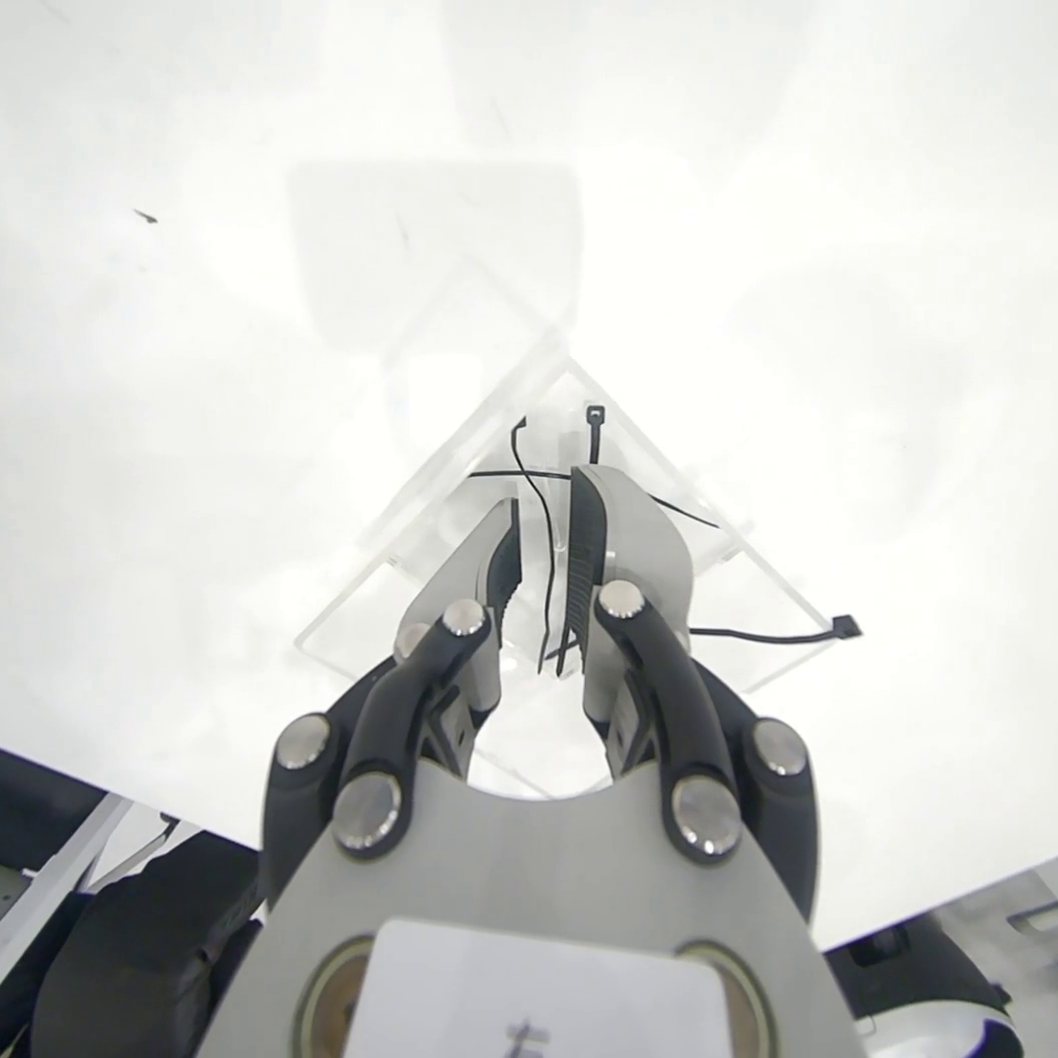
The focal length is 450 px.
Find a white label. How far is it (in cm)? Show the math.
Pixel: (440, 990)
Edge pixels: (363, 988), (721, 988)
Apparent size = 721 - 363 = 358 px
True size: about 3.5 cm
Distance from the camera = focal length * true size / apparent size = 450 * 3.5 / 358 = 4.4 cm
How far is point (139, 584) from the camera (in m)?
0.154
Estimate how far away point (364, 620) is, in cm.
16.2
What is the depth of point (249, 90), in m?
0.096
